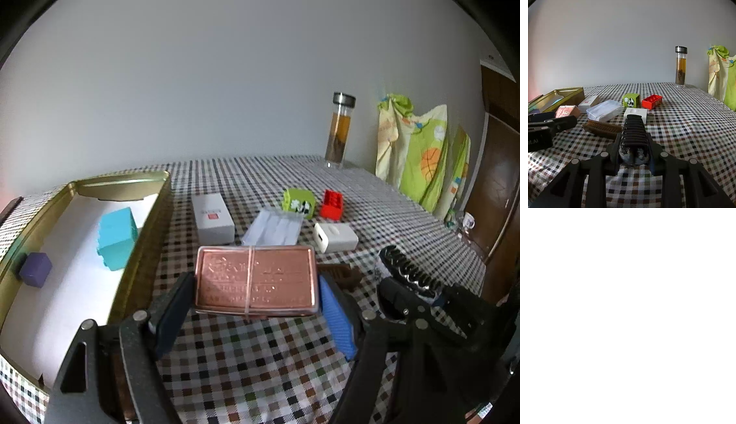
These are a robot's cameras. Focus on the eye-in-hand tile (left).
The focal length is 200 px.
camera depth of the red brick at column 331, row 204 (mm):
289
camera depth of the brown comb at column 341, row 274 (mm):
180
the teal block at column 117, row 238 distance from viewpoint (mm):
156
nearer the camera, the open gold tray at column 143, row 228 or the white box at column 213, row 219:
open gold tray
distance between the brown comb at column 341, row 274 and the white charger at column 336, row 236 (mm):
52
